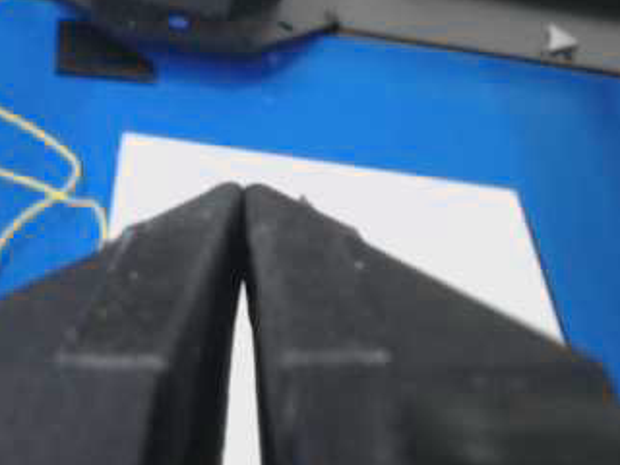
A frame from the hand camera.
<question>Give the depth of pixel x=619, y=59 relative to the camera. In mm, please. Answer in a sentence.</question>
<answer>Pixel x=619, y=59 has a depth from the camera of 859 millimetres.</answer>
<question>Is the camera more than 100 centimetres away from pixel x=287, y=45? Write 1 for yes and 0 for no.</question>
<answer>0</answer>
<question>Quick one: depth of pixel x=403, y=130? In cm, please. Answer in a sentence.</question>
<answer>The depth of pixel x=403, y=130 is 72 centimetres.</answer>
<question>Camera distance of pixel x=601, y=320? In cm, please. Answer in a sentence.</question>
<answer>The distance between the lens and pixel x=601, y=320 is 61 centimetres.</answer>
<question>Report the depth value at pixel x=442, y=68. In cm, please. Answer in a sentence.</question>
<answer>From the viewpoint of this photo, pixel x=442, y=68 is 79 centimetres away.</answer>
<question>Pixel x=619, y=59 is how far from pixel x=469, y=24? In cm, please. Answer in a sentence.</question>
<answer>The vector from pixel x=469, y=24 to pixel x=619, y=59 has a length of 10 centimetres.</answer>
